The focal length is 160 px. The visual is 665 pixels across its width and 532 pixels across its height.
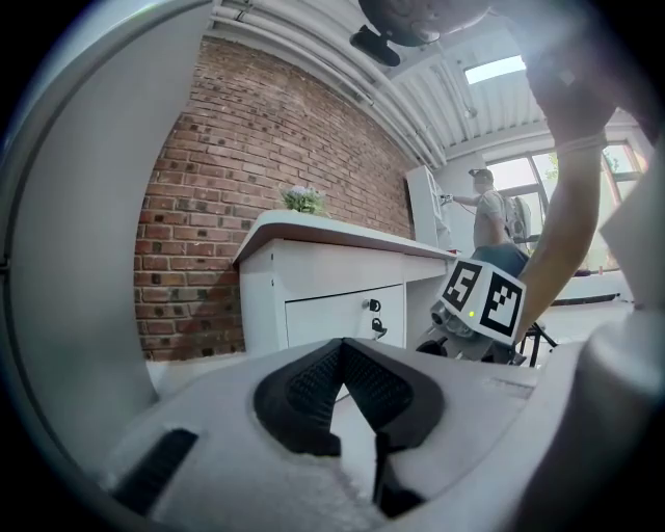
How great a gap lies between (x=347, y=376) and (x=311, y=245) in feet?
0.542

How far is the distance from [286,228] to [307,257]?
7.0cm

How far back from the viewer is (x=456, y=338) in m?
0.147

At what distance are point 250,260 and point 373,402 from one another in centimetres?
33.2

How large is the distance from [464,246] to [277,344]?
2.838m

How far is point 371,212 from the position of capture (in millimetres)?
1238

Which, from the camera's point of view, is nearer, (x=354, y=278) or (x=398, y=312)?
(x=354, y=278)

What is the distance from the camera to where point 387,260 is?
1.101 feet

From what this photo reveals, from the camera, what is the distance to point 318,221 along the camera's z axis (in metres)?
0.154

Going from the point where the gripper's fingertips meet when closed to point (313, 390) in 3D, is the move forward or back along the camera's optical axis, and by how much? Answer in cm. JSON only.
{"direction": "back", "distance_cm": 3.6}

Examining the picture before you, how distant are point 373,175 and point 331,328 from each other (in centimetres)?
147.1

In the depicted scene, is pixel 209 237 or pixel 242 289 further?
pixel 209 237

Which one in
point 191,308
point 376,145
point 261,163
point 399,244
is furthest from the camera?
point 376,145

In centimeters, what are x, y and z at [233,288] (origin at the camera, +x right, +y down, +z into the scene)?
(-42.1, 10.1, 58.6)

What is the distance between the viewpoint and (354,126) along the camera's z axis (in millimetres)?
1217

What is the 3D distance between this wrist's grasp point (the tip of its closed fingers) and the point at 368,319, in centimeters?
19.3

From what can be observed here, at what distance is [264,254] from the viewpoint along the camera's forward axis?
222 millimetres

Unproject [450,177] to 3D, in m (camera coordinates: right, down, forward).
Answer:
(2.003, -1.509, 2.157)

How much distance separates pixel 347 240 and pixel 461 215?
2.840 metres

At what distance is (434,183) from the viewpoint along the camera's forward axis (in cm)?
172.2

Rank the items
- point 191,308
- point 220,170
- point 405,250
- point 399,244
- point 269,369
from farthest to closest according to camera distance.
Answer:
point 220,170, point 191,308, point 405,250, point 399,244, point 269,369

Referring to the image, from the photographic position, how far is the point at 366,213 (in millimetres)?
1192

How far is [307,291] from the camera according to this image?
0.210 metres

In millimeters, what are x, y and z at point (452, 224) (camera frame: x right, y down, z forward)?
(1916, -639, 2174)

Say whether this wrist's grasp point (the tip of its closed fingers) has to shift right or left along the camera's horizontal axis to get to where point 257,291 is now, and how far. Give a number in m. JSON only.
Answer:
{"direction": "left", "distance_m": 0.149}

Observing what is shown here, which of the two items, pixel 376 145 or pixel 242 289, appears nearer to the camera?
pixel 242 289

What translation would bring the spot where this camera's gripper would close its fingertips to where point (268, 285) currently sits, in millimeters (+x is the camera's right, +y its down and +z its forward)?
(-97, -25, 93)
